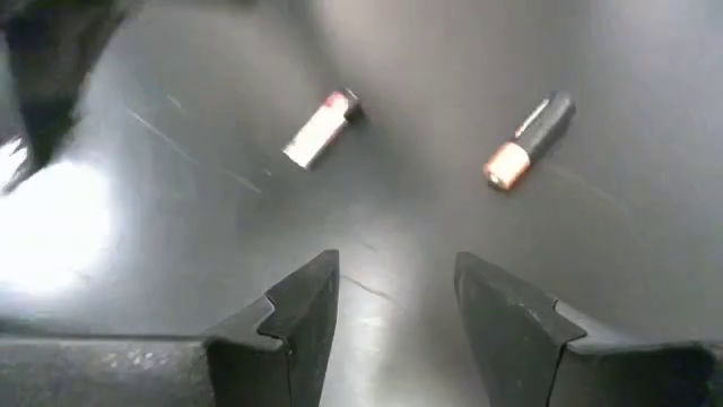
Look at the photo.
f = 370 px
What is the distance between the camera and the silver battery at pixel 322,128?
Answer:
About 20.7 cm.
How distant is the spot at 18,201 from the silver battery at pixel 322,128?
Answer:
About 27.3 cm.
please estimate depth for the spot at 404,347
Answer:
About 17.2 cm.
I need to know which of the spot at 236,190 and the spot at 681,296 is farther from the camera.
Answer:
The spot at 236,190.
What's the range from the camera to the spot at 18,201?
Answer:
About 29.2 cm.
How far is the spot at 38,107 from me, looking through this camera?
Answer:
About 14.8 cm.
What depth does the camera see the spot at 109,193 at?
Answer:
About 26.3 cm.
